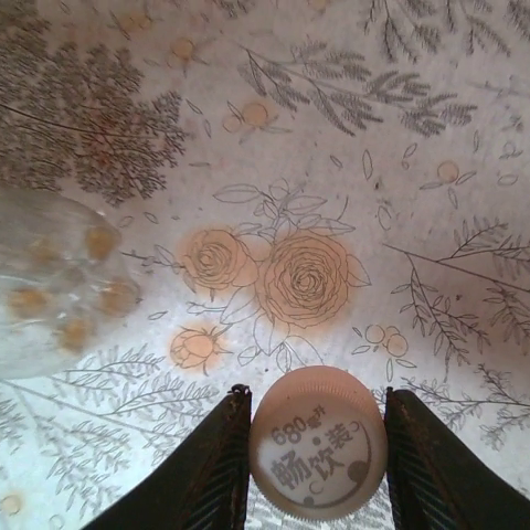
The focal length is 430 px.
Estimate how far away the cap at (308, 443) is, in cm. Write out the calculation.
Actual size ~ 2.8 cm
Endpoints: (250, 443), (385, 443)
Apparent size = 385 - 250 = 135 px
Depth = focal length * actual size / apparent size = 430 * 2.8 / 135 = 8.9 cm
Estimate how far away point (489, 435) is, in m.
0.176
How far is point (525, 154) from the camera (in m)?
0.183
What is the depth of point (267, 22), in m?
0.195
